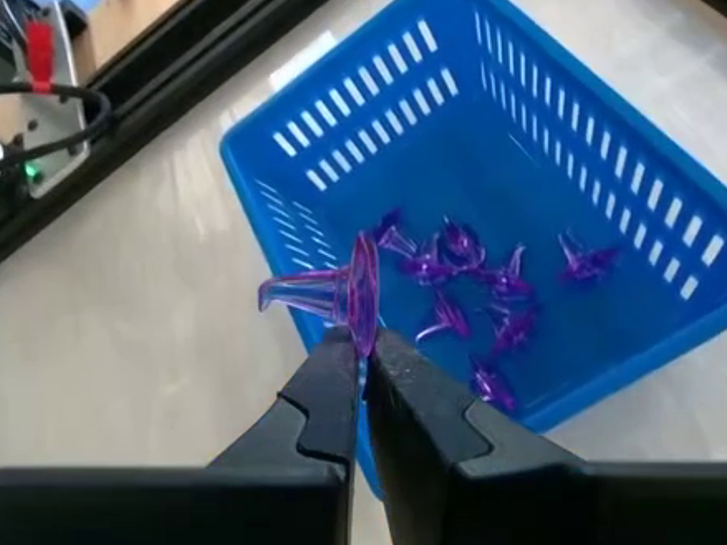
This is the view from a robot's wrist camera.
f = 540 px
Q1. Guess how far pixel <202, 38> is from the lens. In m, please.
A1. 0.328 m.

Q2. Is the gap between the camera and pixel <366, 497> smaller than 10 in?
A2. Yep.

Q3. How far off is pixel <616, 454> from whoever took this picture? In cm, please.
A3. 17.6 cm.

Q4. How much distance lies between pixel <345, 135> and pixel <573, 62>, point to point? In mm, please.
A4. 96 mm.

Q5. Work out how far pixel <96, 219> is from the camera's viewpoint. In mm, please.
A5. 323 mm.

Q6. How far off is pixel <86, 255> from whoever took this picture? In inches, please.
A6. 12.4 in.

